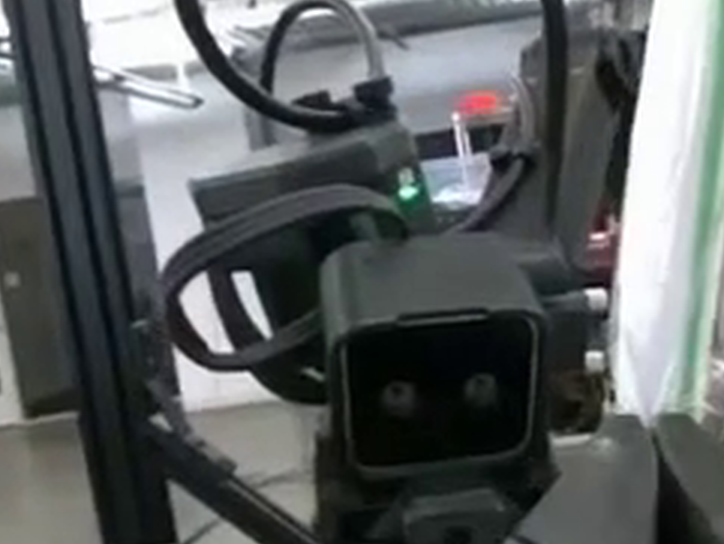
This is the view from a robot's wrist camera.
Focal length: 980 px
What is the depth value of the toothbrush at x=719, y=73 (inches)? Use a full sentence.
The range from the camera to the toothbrush at x=719, y=73 is 4.1 in.
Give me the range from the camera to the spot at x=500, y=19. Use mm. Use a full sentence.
Along the camera's viewing axis, the spot at x=500, y=19 is 4730 mm out.
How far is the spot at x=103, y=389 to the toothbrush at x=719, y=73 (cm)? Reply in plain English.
Straight-line distance, the spot at x=103, y=389 to the toothbrush at x=719, y=73: 55.9 cm.
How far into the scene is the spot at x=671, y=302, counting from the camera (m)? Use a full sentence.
In camera coordinates, the spot at x=671, y=302 has a depth of 0.104 m.
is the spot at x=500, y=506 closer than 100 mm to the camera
No
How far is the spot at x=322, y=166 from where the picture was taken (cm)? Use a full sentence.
The spot at x=322, y=166 lies at roughly 26.7 cm from the camera.
